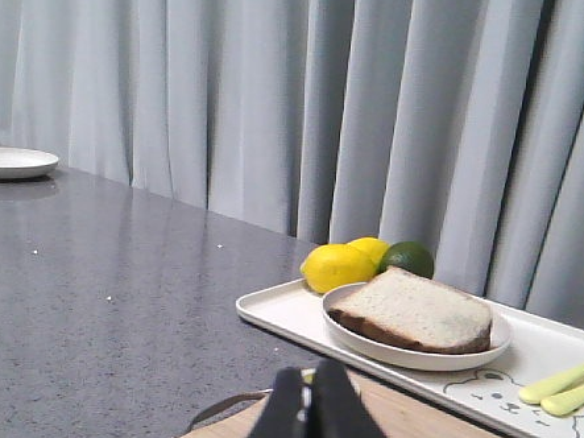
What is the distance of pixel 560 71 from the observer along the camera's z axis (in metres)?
0.74

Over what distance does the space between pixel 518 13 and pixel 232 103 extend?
1.708ft

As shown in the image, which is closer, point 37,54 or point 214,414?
point 214,414

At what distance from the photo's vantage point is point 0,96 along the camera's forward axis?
1621 millimetres

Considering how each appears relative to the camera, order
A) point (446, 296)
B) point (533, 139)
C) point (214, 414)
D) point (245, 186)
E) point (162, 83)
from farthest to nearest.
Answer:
point (162, 83) → point (245, 186) → point (533, 139) → point (446, 296) → point (214, 414)

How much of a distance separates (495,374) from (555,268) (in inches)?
9.05

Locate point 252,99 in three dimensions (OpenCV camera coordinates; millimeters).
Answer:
(-65, -195, 1071)

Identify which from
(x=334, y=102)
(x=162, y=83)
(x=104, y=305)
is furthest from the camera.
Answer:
(x=162, y=83)

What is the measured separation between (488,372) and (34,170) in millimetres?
990

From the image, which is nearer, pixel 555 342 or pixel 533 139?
pixel 555 342

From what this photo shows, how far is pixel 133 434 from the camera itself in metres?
0.47

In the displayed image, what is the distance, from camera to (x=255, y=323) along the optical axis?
26.44 inches

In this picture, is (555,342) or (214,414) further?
(555,342)

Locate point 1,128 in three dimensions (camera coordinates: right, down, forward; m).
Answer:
(-0.717, -0.223, 1.639)

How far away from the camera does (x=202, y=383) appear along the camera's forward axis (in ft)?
1.80

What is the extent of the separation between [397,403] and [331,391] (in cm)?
43.2

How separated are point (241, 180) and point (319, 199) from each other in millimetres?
160

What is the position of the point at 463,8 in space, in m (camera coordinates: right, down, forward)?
(0.218, -0.267, 0.835)

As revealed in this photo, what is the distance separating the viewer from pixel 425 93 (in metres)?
0.86

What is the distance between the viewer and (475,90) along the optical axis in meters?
0.81

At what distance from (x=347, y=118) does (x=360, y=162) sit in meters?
0.07

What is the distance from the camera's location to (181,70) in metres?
1.15

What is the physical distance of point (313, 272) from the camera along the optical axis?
764 millimetres
